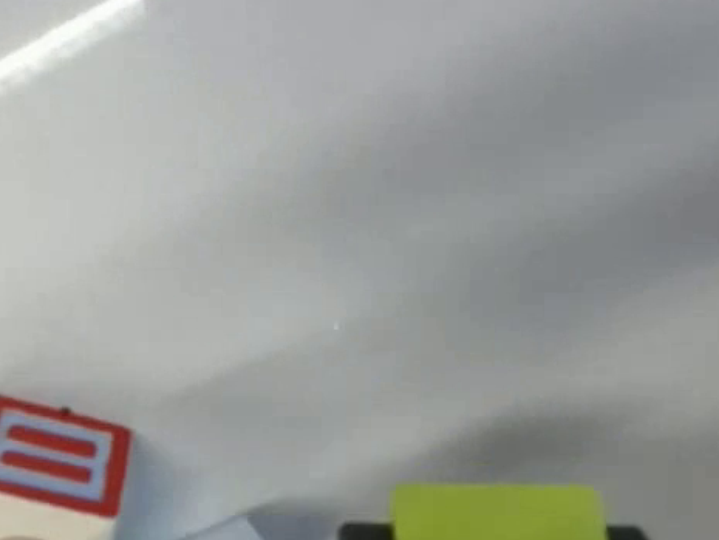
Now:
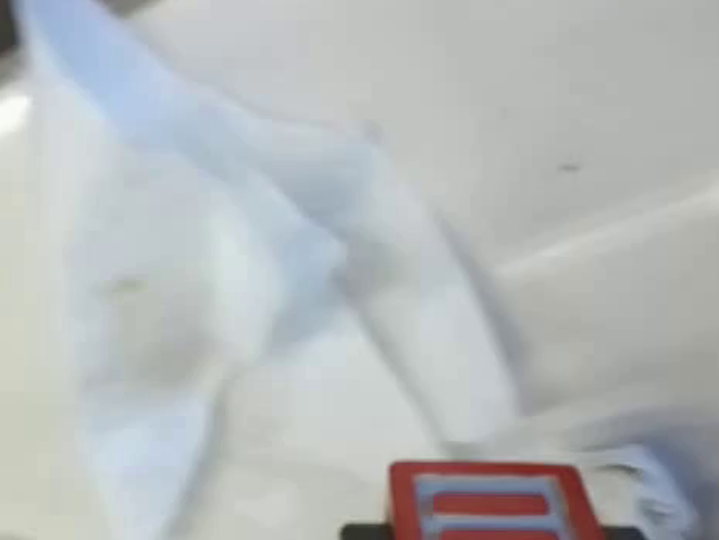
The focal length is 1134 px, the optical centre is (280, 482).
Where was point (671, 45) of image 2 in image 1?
[149, 280]
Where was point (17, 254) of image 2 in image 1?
out of view
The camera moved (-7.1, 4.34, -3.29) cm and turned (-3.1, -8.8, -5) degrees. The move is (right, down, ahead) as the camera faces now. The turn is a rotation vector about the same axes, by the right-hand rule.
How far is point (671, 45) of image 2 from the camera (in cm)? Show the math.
In image 1: (149, 280)
Lens distortion: small
Without the rotation = (149, 280) rotated by (3.1, 8.8, 5) degrees = (344, 214)
Shift in x = 344 - 671 = -327 px
Pixels from centre = 344 - 280 = 64 px
Depth = (focal length * move right - pixels from centre * move ahead) / shift = (1134 * (-7.1) - 64 * (-3.29)) / (-327) = (-8051.4 - (-210.56)) / (-327) = -7840.84 / (-327) = 24.0 cm
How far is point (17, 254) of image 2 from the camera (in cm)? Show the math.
In image 1: out of view, so can't triangulate
Estimated depth ~ 30.2 cm
